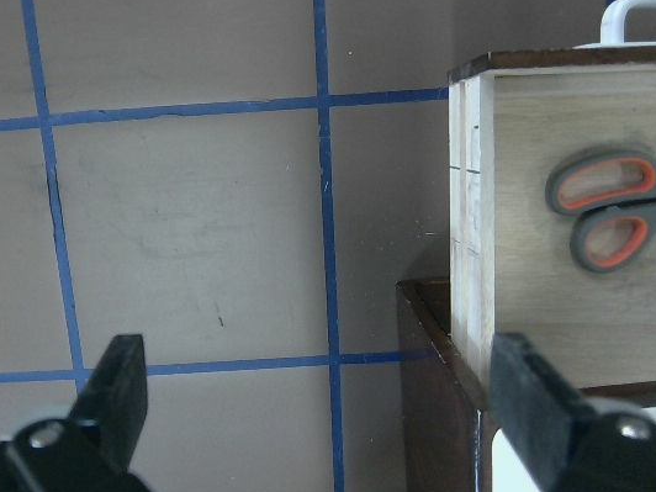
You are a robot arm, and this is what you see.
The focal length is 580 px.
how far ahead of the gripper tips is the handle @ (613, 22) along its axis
Roughly 0.204 m.
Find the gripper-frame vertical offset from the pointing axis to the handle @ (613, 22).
0.103 m up.
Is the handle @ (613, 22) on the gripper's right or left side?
Right.
